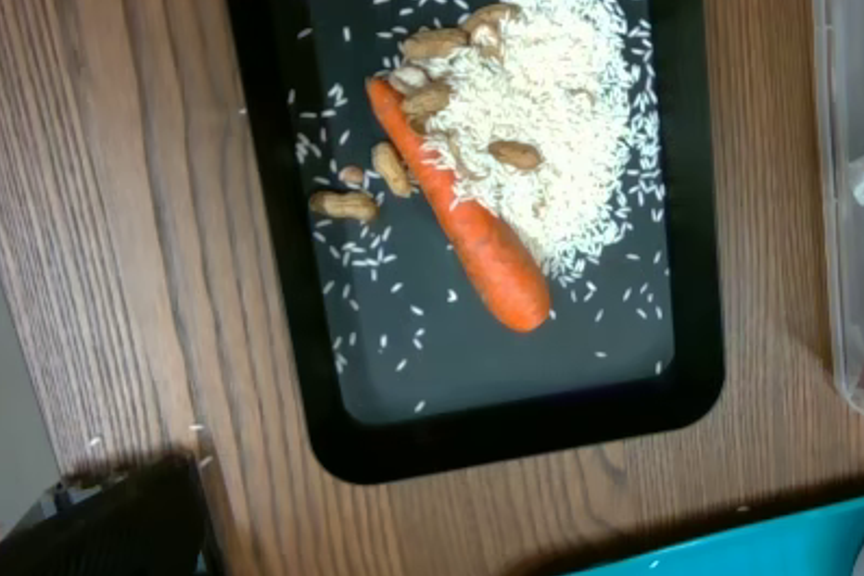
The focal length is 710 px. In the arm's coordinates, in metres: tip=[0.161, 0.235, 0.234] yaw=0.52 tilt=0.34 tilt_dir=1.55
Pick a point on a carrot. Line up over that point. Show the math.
Carrot: pixel (504, 274)
Where the gripper would land: (444, 241)
Offset right in the picture ≈ 0.025 m
Offset up in the picture ≈ -0.012 m
Picture right, in the arm's axes = (cos(yaw), sin(yaw)) = (cos(0.52), sin(0.52)) = (0.868, 0.497)
Picture up, in the arm's axes = (-sin(yaw), cos(yaw)) = (-0.497, 0.868)
Move = offset right × picture right + offset up × picture up = 0.025 × (0.868, 0.497) + (-0.012) × (-0.497, 0.868) = (0.028, 0.002) m
New position = tip + move = (0.161, 0.235) + (0.028, 0.002) = (0.189, 0.237) m
Length of the move = √(0.028² + 0.002²) = 0.028 m
Already lined up (within 0.02 m)? 0.028 ≥ 0.02, so no
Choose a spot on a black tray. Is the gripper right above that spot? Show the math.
Black tray: pixel (500, 394)
Where the gripper would land: (444, 241)
Offset right in the picture ≈ 0.027 m
Offset up in the picture ≈ -0.076 m
Picture right, in the arm's axes = (cos(yaw), sin(yaw)) = (cos(0.52), sin(0.52)) = (0.868, 0.497)
Picture up, in the arm's axes = (-sin(yaw), cos(yaw)) = (-0.497, 0.868)
Move = offset right × picture right + offset up × picture up = 0.027 × (0.868, 0.497) + (-0.076) × (-0.497, 0.868) = (0.061, -0.053) m
New position = tip + move = (0.161, 0.235) + (0.061, -0.053) = (0.222, 0.182) m
Length of the move = √(0.061² + (-0.053)²) = 0.081 m
Lined up (within 0.02 m)? 0.081 ≥ 0.02, so no
